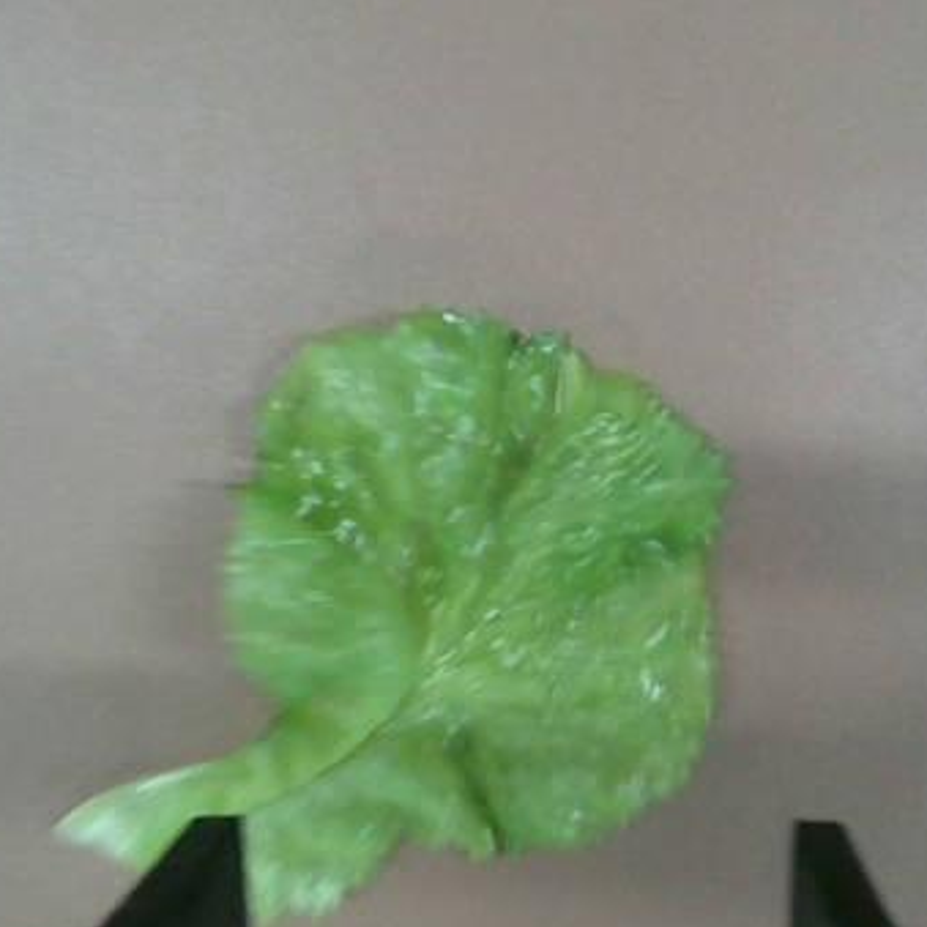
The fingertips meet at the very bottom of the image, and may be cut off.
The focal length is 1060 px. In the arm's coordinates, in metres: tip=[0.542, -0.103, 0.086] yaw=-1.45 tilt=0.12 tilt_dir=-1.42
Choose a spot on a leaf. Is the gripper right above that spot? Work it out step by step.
Leaf: pixel (479, 630)
Spot straight below the gripper: (496, 728)
Gap right in the image ≈ -0.004 m
Gap up in the image ≈ 0.025 m
Image right, in the arm's axes = (cos(yaw), sin(yaw)) = (cos(-1.45), sin(-1.45)) = (0.121, -0.993)
Image up, in the arm's axes = (-sin(yaw), cos(yaw)) = (0.993, 0.121)
Move = gap right * image right + gap up * image up = -0.004 * (0.121, -0.993) + 0.025 * (0.993, 0.121) = (0.024, 0.007) m
New position = tip + move = (0.542, -0.103) + (0.024, 0.007) = (0.566, -0.096) m
Length of the move = sqrt(0.024^2 + 0.007^2) = 0.025 m
Lined up (within 0.02 m)? 0.025 >= 0.02, so no
